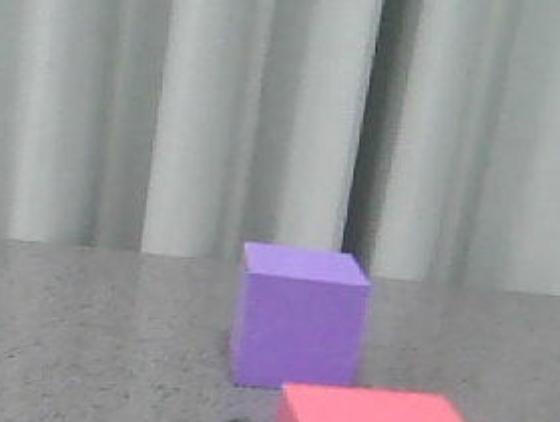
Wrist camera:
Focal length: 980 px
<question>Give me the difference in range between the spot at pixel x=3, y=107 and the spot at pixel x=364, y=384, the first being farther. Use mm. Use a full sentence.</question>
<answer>Relative to the spot at pixel x=364, y=384, the spot at pixel x=3, y=107 is further back by 177 mm.</answer>
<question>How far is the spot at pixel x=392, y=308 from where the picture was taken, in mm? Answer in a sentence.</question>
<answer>The camera's distance to the spot at pixel x=392, y=308 comes out to 672 mm.</answer>
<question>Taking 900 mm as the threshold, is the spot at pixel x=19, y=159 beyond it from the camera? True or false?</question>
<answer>False.</answer>
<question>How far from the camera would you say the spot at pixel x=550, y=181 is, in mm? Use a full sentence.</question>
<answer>Looking through the camera, the spot at pixel x=550, y=181 is about 766 mm away.</answer>
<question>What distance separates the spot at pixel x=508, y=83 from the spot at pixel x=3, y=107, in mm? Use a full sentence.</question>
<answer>The spot at pixel x=508, y=83 and the spot at pixel x=3, y=107 sit about 375 mm from each other.</answer>
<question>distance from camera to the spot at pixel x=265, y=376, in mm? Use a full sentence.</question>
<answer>Relative to the camera, the spot at pixel x=265, y=376 sits at a depth of 496 mm.</answer>
